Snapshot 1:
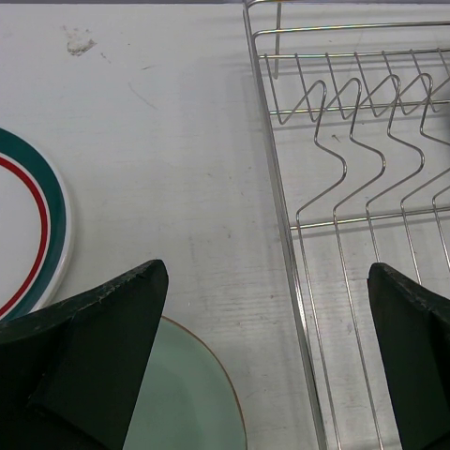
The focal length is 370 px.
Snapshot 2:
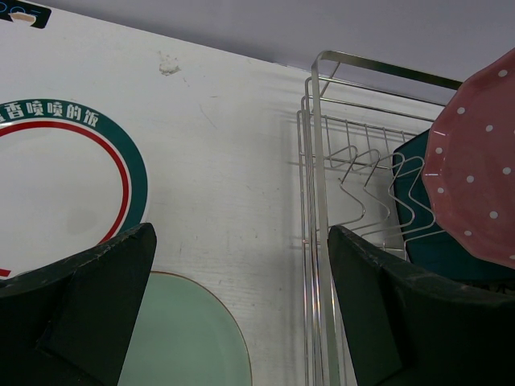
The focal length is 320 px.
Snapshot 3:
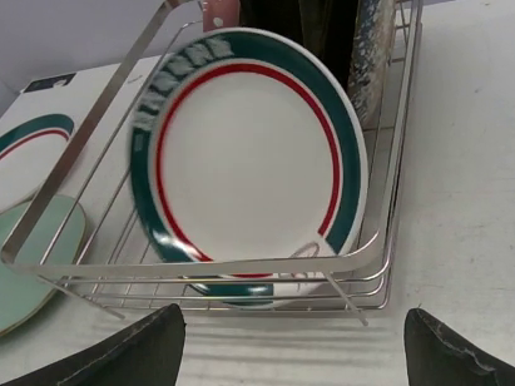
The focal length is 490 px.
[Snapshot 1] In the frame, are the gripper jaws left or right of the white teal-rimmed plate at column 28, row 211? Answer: Right.
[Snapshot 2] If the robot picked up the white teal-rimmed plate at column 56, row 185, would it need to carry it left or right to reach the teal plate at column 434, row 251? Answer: Right.
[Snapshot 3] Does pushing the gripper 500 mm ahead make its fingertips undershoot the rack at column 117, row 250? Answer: Nope.
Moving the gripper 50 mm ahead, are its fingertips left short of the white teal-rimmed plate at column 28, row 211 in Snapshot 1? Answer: Yep.
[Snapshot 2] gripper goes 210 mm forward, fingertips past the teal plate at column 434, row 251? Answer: Yep.
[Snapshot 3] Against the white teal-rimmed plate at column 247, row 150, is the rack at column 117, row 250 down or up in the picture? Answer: Down.
